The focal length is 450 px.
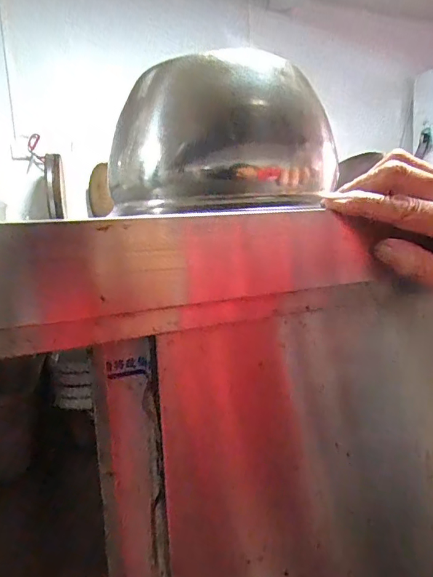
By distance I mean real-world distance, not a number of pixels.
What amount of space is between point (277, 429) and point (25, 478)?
21.37 inches

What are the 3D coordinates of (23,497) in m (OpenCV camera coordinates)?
(-0.230, 0.249, 0.533)

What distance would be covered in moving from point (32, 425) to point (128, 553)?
237 mm

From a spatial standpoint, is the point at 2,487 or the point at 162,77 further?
the point at 2,487

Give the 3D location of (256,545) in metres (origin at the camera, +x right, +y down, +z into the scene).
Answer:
(0.082, 0.521, 0.909)

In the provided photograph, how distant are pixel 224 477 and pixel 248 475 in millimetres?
51

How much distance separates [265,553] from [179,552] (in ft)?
0.568

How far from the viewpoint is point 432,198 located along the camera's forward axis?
309 mm

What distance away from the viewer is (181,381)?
902mm

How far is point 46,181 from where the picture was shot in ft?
7.987

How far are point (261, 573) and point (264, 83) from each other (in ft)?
2.947

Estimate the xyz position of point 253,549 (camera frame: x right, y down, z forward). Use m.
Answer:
(0.074, 0.527, 0.905)

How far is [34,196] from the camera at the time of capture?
8.018 ft

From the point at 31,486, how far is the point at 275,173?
46.3 cm

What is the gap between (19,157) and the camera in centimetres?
252.9

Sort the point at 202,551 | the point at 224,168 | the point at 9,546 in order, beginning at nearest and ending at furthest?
1. the point at 224,168
2. the point at 9,546
3. the point at 202,551

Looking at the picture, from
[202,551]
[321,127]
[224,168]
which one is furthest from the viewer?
[202,551]

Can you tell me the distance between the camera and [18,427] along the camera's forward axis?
54.3 centimetres

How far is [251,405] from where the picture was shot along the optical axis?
0.928 metres

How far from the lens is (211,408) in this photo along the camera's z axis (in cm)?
92.1

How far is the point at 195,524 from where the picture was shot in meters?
0.901

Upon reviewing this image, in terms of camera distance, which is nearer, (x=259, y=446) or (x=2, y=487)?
(x=2, y=487)

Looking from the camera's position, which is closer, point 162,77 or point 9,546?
point 162,77
